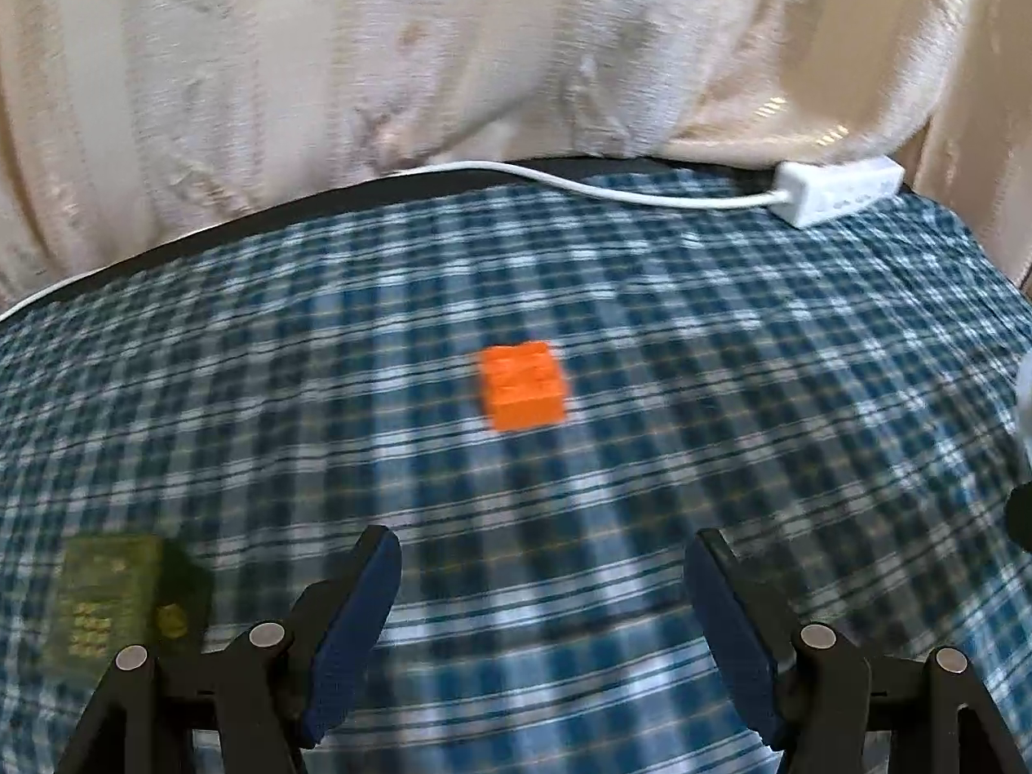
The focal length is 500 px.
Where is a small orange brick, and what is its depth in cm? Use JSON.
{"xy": [521, 375], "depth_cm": 20.7}
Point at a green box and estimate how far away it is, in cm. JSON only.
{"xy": [122, 575], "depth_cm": 12.8}
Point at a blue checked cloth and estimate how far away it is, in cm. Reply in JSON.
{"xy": [812, 394], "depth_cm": 22.5}
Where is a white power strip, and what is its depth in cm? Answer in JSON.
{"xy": [825, 192], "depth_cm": 31.6}
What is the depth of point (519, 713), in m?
0.14
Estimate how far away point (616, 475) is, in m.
0.20
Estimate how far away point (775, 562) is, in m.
0.17
